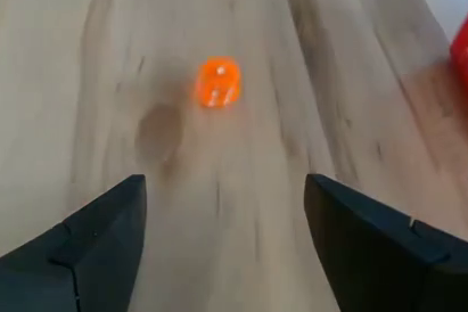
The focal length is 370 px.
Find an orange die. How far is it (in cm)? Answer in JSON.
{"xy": [216, 82], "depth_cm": 13.5}
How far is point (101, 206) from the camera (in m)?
0.082
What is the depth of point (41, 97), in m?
0.134
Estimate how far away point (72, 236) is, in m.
0.068
